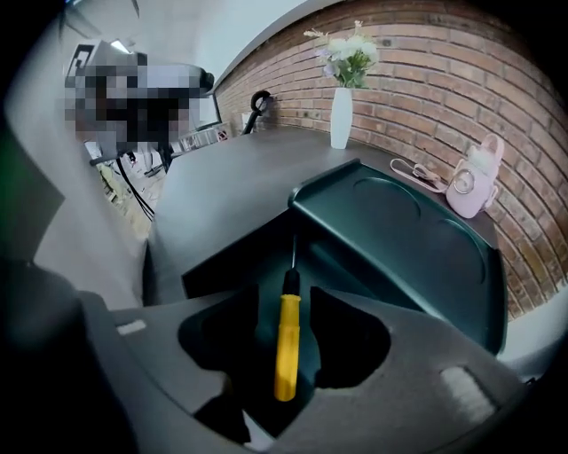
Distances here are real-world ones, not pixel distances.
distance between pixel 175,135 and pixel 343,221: 2614 millimetres
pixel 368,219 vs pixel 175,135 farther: Pixel 175,135
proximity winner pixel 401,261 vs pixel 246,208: Pixel 401,261
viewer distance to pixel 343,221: 108 millimetres
